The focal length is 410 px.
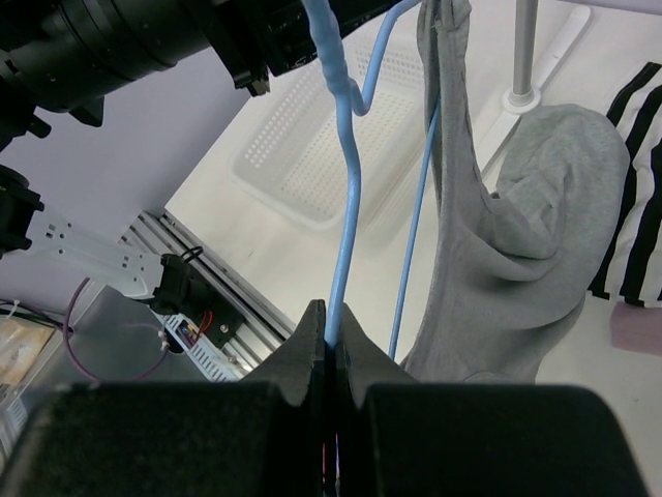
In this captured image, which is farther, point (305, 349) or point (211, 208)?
point (211, 208)

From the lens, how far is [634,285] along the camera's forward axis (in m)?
0.477

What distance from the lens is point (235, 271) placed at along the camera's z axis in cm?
74.3

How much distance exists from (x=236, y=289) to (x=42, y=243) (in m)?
0.321

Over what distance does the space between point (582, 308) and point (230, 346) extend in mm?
527

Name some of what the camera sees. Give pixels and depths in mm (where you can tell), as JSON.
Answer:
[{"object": "white perforated basket", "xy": [331, 145], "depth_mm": 755}, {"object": "grey cloth", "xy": [528, 229]}]

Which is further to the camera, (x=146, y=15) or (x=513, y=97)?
(x=513, y=97)

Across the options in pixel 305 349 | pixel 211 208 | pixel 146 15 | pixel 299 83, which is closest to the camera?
pixel 305 349

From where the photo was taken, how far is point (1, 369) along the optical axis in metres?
0.825

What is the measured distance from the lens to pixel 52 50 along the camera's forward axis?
0.193m

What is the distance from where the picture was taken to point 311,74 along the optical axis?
0.733 m

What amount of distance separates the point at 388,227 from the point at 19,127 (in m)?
0.499

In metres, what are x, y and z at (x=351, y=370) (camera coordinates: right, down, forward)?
(0.003, 0.024, 0.081)

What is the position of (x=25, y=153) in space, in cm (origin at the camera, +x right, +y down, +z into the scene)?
(-53.3, -17.0, 68.8)

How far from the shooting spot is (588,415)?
0.032 m

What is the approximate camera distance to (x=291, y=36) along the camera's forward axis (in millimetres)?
210

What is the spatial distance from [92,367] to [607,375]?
2.865ft

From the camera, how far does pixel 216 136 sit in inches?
37.32
